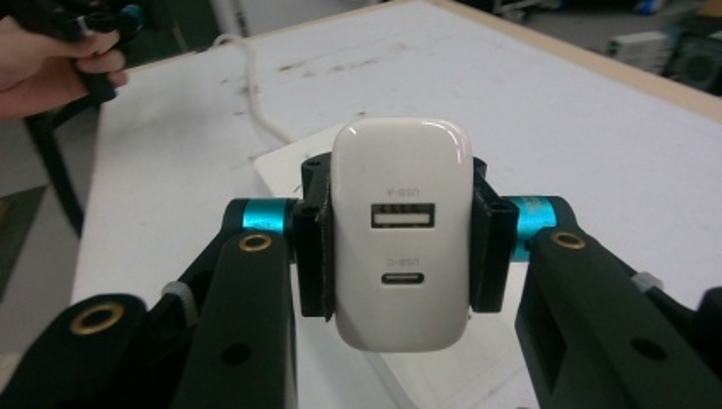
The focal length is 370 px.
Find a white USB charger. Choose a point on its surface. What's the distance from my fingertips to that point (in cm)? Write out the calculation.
Where the fingertips would meet: at (390, 225), depth ≈ 11.2 cm
White USB charger: at (399, 230), depth ≈ 9.4 cm
Forward = object depth − fingertip depth = 9.4 − 11.2 = -1.8 cm
Right of the fingertips ≈ 0.1 cm
Down from the fingertips ≈ 0.0 cm
Distance = √(forward² + right² + down²) = √((-1.8)² + 0.1² + 0.0²) = 1.8 cm
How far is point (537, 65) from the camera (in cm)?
41.5
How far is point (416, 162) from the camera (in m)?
0.093
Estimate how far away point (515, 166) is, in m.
0.292
